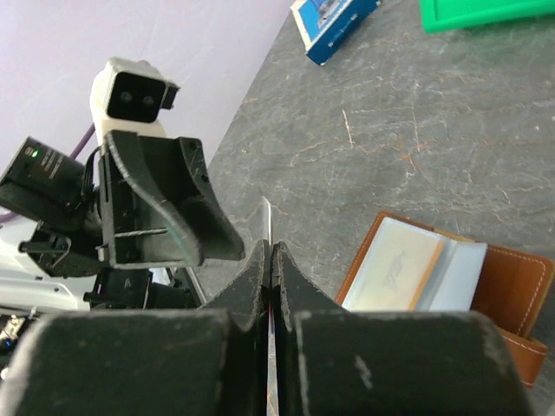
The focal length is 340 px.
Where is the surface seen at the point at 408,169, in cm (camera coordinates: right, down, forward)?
(12.3, -3.7, 31.4)

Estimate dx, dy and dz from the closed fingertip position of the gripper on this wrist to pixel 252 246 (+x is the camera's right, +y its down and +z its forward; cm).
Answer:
(-3.0, 3.5, 32.7)

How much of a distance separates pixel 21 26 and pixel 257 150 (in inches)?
18.26

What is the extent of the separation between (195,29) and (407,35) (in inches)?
18.74

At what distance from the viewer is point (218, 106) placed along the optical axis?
0.765 meters

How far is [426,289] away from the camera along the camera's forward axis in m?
0.248

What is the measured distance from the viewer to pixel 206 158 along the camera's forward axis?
0.767m

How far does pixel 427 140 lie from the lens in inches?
12.16

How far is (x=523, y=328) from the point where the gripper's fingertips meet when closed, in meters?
0.150

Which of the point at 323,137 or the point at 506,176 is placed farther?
the point at 323,137

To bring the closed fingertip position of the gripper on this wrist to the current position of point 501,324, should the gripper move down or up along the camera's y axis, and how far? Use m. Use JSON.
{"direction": "down", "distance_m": 0.049}

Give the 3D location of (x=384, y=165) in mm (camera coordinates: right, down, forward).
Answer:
(109, -44, 339)

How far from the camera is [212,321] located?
0.034 m

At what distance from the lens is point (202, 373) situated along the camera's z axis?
0.101 ft

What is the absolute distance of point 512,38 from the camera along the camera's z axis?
0.916ft

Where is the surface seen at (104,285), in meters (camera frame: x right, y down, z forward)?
(-0.232, 0.103, 0.456)

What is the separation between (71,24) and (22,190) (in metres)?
0.491

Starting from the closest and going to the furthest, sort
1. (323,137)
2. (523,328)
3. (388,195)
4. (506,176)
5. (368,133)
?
(523,328) < (506,176) < (388,195) < (368,133) < (323,137)

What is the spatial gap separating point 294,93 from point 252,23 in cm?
29.9

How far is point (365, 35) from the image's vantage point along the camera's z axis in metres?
0.449

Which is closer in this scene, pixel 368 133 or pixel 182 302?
pixel 368 133

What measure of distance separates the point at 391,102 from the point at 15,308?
1.659ft

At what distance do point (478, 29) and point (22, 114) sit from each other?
0.730m

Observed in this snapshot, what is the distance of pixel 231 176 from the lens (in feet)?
2.023

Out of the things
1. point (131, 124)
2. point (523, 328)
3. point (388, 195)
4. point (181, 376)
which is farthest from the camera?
point (388, 195)

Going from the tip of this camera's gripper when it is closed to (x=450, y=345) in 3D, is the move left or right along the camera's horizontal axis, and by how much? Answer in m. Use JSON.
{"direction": "right", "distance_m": 0.019}

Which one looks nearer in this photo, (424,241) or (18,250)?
(424,241)
